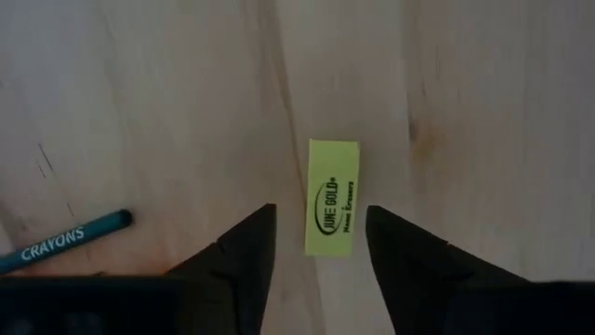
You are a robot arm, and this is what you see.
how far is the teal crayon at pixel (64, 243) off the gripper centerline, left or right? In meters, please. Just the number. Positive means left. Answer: 0.113
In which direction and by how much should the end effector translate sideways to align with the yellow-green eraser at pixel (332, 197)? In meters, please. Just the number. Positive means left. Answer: -0.004
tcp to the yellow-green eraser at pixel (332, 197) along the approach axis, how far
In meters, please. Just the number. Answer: 0.020
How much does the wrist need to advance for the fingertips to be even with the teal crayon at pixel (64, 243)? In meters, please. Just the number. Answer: 0.015
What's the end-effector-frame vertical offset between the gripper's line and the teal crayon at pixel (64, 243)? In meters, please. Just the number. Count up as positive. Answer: -0.019
